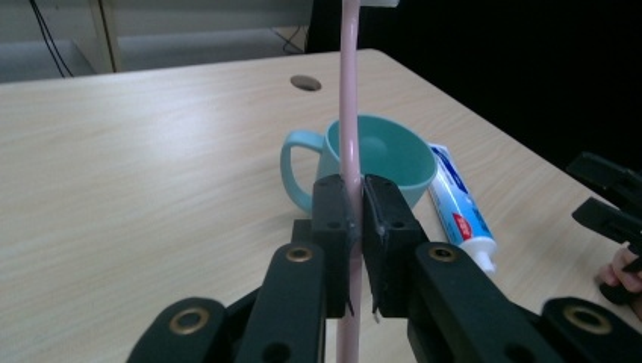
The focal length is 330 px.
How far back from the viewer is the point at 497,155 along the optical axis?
0.483 m

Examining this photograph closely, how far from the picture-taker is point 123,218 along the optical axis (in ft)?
0.871

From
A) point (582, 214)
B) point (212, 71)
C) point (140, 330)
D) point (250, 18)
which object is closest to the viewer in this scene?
point (140, 330)

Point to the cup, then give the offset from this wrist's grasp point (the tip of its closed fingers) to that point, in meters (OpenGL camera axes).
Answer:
[376,162], offset (0.040, 0.025, -0.182)

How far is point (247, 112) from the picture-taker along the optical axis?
412 millimetres

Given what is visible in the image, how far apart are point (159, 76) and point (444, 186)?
378 millimetres

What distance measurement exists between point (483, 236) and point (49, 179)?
0.382 meters

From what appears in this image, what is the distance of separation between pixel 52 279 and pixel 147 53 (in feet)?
5.633

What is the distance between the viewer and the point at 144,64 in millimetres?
1558

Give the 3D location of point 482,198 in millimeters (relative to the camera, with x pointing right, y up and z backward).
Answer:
(196, -21, -399)

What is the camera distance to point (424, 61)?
1188mm

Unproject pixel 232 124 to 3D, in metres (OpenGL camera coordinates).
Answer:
(-0.105, 0.067, -0.387)

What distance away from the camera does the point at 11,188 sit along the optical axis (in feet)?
0.857

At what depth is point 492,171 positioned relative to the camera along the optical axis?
44.7cm

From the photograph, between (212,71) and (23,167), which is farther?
(212,71)

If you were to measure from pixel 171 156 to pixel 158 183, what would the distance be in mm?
39

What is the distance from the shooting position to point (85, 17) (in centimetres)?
113.3

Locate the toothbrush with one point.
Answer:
(349, 114)

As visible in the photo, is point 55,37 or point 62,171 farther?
point 55,37
